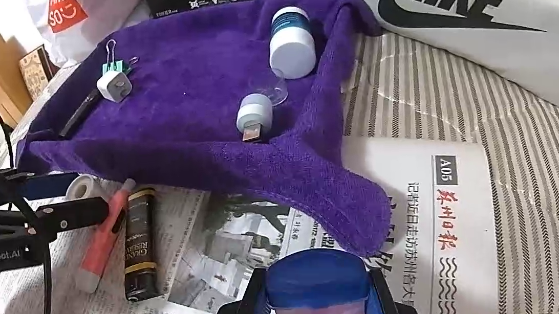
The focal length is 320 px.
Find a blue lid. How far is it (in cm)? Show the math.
Position in the image: (312, 278)
Edge pixels: (265, 279), (368, 277)
Size in pixels = sqrt((368 - 265)^2 + (279 - 277)^2) = 103 px
Actual size ≈ 3.7 cm
Distance = focal length * actual size / size in pixels = 320 * 3.7 / 103 = 11.5 cm
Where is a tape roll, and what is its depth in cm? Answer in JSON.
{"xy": [85, 185], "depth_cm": 18.1}
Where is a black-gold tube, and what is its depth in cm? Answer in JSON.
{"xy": [138, 260], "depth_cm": 16.4}
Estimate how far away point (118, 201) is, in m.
0.191
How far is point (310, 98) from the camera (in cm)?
17.8
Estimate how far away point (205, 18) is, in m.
0.295
